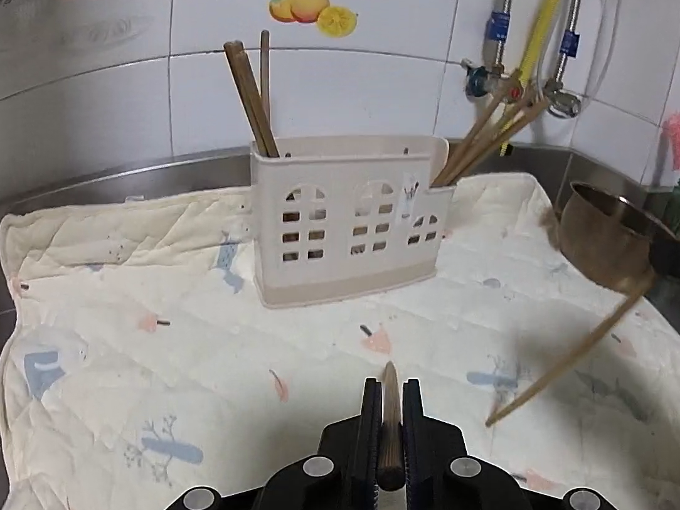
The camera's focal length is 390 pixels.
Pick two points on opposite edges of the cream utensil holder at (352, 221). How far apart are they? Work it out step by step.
Actual span ≈ 15.5 cm
Edges: (347, 136), (358, 295)
Span in pixels = √((358 − 347)² + (295 − 136)²) = 159 px
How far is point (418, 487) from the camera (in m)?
0.076
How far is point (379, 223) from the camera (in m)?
0.343
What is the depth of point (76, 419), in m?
0.205
